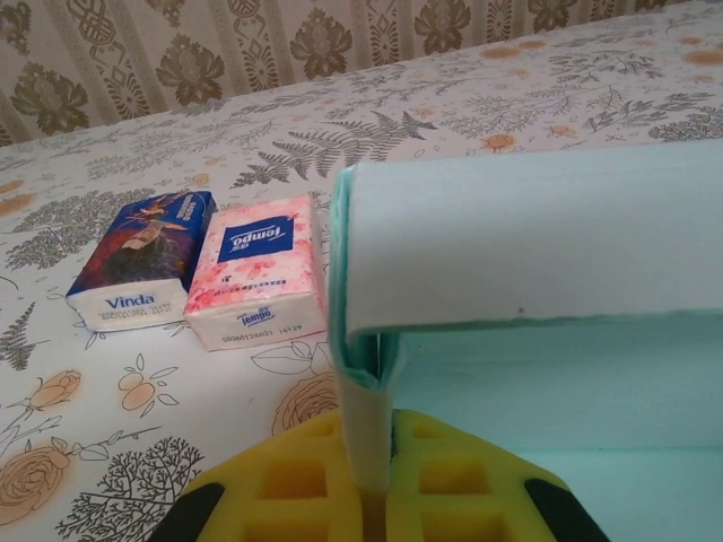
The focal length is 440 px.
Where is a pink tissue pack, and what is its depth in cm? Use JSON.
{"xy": [257, 288], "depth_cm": 17.0}
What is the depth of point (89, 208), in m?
0.299
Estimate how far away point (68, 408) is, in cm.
17.2
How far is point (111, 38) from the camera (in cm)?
42.3
